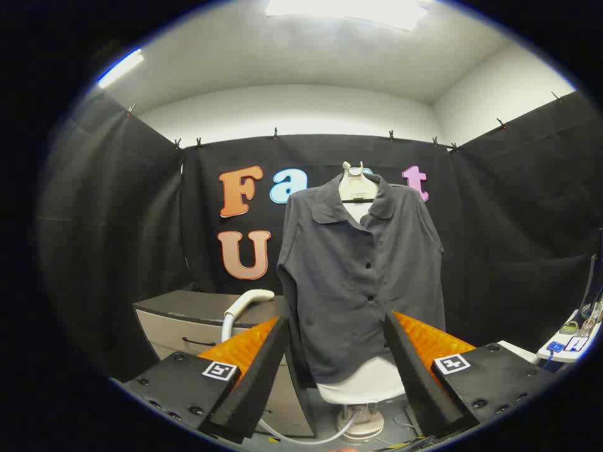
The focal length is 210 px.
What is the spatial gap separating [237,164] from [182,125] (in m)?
1.334

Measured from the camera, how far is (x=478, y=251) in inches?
38.26

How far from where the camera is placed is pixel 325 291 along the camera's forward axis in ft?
1.700

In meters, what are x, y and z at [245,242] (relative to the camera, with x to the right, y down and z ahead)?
(-0.336, 0.110, 1.200)

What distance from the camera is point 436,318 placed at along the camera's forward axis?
1.531 feet

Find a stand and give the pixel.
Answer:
(360, 422)

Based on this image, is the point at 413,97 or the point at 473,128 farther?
the point at 413,97

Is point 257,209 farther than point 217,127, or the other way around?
point 217,127

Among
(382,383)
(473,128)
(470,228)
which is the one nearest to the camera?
(382,383)

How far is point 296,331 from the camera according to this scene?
1.688 ft

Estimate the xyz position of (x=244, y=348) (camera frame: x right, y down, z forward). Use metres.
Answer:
(-0.037, 0.082, 0.098)

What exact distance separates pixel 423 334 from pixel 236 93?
2.647 metres

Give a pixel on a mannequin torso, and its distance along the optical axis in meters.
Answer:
(358, 185), 0.600 meters

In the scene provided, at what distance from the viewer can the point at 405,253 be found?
20.36 inches

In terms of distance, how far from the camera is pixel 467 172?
1.086 metres

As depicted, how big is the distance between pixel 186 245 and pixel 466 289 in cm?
193.1

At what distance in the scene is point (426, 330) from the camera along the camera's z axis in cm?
9.7

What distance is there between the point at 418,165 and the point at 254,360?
1493 millimetres

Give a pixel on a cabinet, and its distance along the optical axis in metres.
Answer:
(190, 317), 0.489 metres

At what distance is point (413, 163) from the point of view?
1.200 metres
